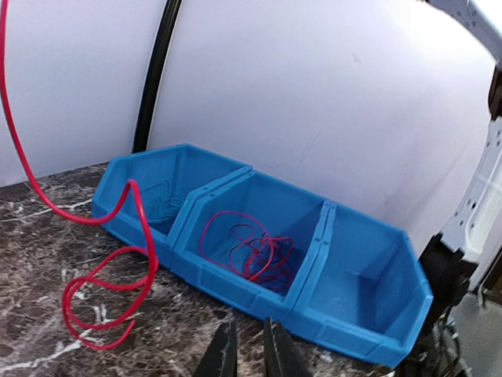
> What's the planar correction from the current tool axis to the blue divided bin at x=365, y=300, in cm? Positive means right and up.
19.3, -23.4
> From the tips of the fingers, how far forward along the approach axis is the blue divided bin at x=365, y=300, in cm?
21.7
